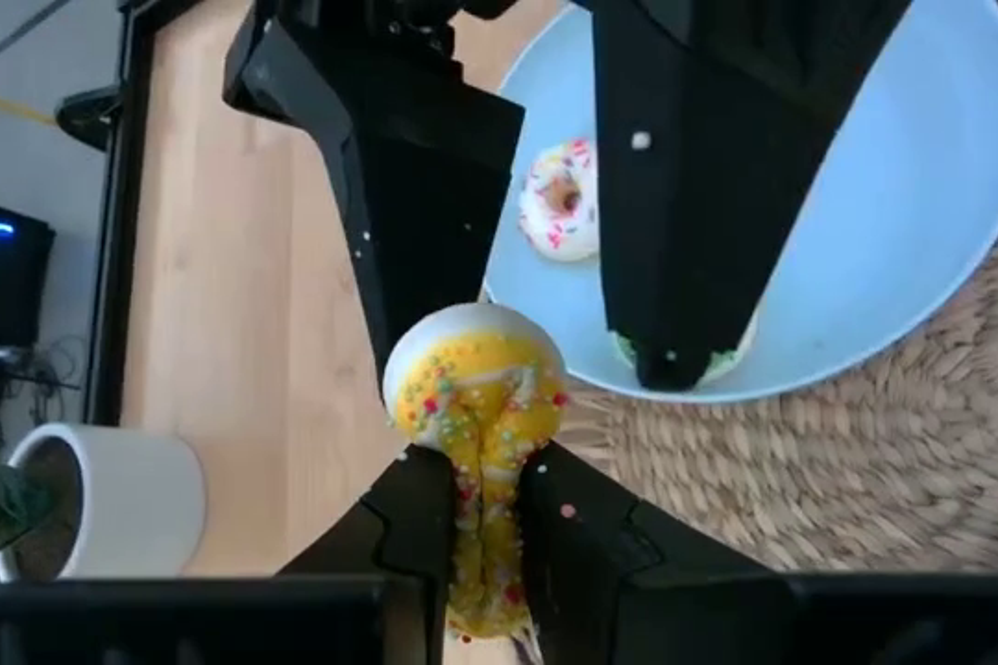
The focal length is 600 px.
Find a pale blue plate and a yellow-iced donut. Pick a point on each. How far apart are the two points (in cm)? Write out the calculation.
Pale blue plate: at (912, 241), depth ≈ 19.0 cm
Yellow-iced donut: at (479, 385), depth ≈ 9.3 cm
Difference across the image ≈ 15.5 cm
Depth difference = 19.0 - 9.3 = 9.7 cm
Distance = sqrt(difference across the image^2 + depth difference^2) = sqrt(15.5^2 + 9.7^2) = 18.3 cm
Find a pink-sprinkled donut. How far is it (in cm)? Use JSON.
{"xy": [559, 196], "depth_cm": 24.4}
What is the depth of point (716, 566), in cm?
5.8
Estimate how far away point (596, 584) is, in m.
0.064
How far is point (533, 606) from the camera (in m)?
0.088
